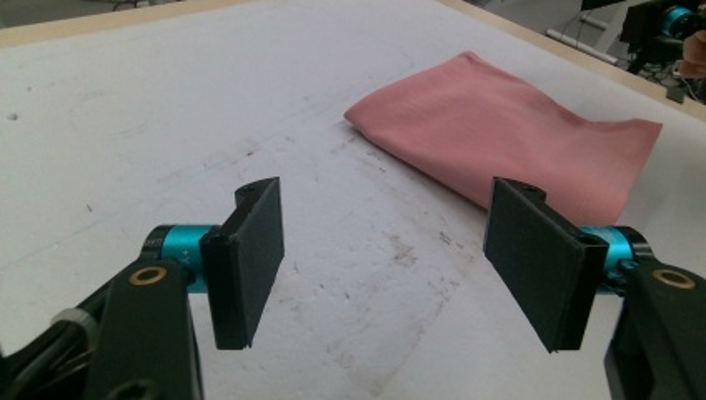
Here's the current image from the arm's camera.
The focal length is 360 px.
Need depth of pixel (x=503, y=187) from the camera. (Unit: m) 0.101
Tell which is farther away: pixel (x=310, y=164) or pixel (x=72, y=272). pixel (x=310, y=164)
Depth to pixel (x=527, y=130), please. (Unit: m) 0.257
How far from pixel (x=527, y=130) is pixel (x=232, y=334), in m? 0.250
From the viewpoint of this shot, is pixel (x=670, y=274) under 0.2 m away? (yes/no) Yes.
